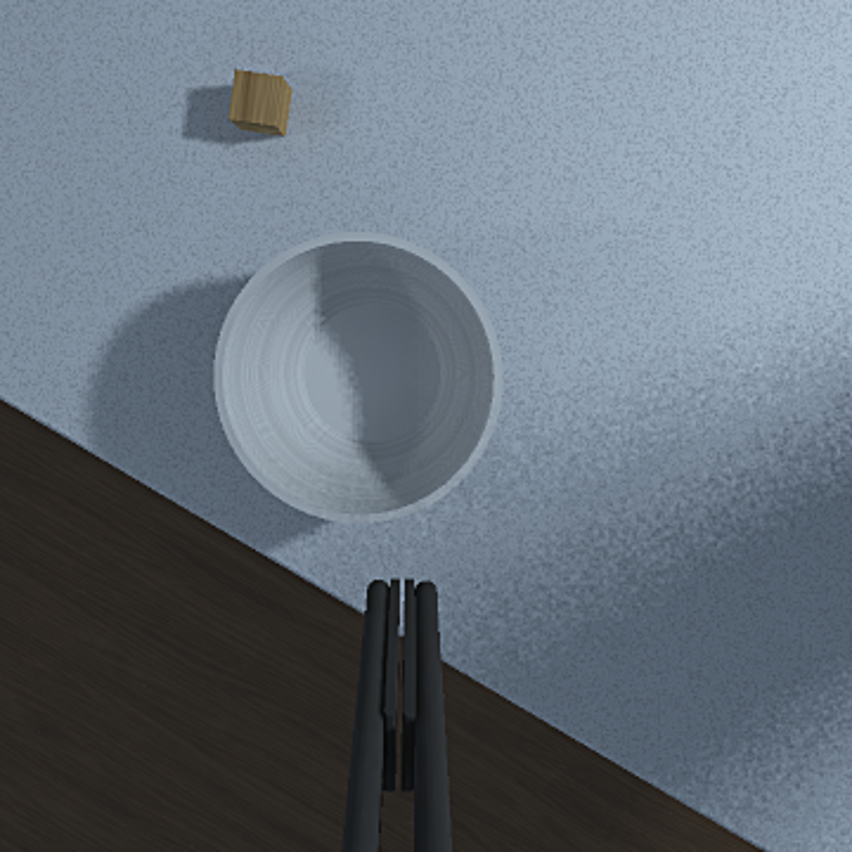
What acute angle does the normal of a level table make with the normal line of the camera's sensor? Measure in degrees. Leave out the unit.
7
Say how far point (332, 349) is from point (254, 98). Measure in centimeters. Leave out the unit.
10.6
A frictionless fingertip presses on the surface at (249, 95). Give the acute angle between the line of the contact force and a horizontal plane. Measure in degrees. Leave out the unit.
90
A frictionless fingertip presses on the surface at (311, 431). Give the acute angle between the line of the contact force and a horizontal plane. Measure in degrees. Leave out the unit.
39
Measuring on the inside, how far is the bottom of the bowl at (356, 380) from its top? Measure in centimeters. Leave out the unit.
5.1
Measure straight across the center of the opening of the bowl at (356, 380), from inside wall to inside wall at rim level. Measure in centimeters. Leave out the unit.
10.3
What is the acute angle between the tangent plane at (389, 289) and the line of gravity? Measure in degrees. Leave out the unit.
38
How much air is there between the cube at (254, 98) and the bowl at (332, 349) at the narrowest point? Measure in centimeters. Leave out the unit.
5.7
